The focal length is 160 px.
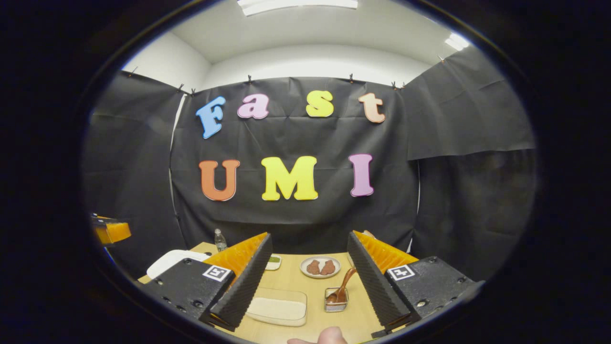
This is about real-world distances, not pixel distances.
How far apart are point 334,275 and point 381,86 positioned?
1.605m

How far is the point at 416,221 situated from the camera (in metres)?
0.891

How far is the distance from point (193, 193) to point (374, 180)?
4.090ft

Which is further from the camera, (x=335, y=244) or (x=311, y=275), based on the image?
(x=335, y=244)

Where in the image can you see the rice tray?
(279, 306)

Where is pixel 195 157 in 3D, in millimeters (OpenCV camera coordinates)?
(-765, -140, 831)

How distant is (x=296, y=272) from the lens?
603 millimetres

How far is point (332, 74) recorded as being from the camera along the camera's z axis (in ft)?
3.534

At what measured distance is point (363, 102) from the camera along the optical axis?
101.2 cm

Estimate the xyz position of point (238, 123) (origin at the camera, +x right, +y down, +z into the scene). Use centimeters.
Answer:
(-48.0, -41.4, 93.3)

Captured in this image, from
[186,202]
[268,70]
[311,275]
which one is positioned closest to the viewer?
[311,275]

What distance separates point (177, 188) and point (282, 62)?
1.532m

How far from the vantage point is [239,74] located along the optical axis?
104.1 cm

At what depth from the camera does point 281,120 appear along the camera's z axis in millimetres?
971

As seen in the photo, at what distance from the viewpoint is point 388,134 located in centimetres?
97.8

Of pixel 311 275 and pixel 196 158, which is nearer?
pixel 311 275

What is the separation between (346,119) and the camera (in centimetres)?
100.3

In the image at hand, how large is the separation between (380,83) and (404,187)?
3.578 feet

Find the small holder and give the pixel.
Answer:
(335, 299)
